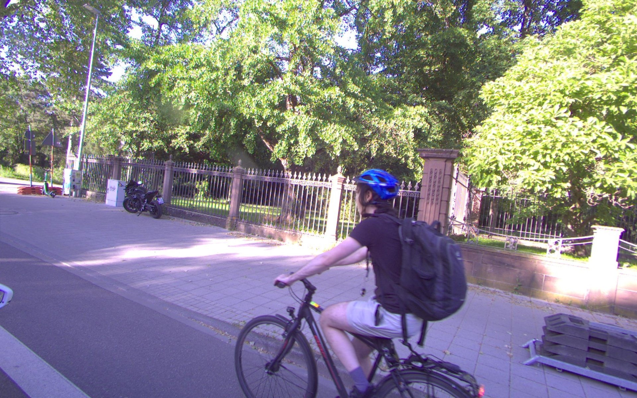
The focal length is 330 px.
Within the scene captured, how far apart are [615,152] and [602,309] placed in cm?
272

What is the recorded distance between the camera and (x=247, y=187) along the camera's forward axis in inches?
408

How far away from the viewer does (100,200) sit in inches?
587

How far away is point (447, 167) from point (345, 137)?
3033 mm

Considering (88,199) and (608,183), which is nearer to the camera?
(608,183)

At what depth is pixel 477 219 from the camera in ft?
45.9

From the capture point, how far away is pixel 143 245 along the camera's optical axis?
7.40 meters

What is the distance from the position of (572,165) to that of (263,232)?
7.54 metres

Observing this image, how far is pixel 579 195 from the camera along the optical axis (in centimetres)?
775

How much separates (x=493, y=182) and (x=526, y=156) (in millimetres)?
620

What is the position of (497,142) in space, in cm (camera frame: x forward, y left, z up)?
(602, -327, 117)

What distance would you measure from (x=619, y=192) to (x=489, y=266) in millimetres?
2445

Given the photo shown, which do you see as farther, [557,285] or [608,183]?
[557,285]

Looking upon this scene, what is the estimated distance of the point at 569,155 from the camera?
4.95 m

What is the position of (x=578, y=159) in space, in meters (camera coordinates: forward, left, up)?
(4.92, -3.89, 0.71)

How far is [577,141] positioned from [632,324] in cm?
314

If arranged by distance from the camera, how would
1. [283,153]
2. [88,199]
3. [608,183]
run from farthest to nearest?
[88,199]
[283,153]
[608,183]

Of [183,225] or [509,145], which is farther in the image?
[183,225]

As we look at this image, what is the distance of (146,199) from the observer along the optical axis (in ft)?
36.6

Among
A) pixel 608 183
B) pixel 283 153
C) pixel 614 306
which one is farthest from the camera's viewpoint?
pixel 283 153

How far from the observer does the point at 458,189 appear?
10.2m

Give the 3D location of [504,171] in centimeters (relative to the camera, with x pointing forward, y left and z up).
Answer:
(592, -333, 63)

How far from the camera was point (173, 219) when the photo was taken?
11.7 metres
